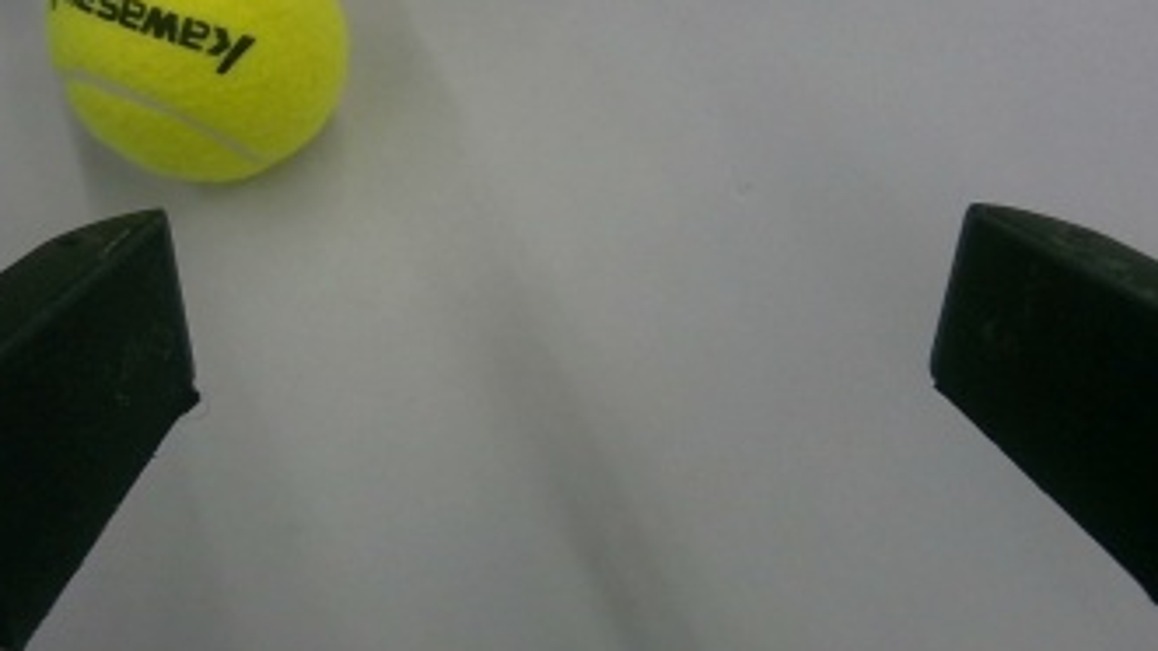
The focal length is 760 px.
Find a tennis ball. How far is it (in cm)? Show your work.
Pixel: (194, 12)
Edges: (47, 36), (344, 36)
Size in the image = 344 − 47 = 297 px
Physical size ≈ 6.3 cm
Distance = focal length × physical size ÷ size in the image = 760 × 6.3 ÷ 297 = 16.1 cm
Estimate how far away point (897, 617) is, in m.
0.168
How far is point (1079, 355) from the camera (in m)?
0.072
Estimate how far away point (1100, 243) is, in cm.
7.6
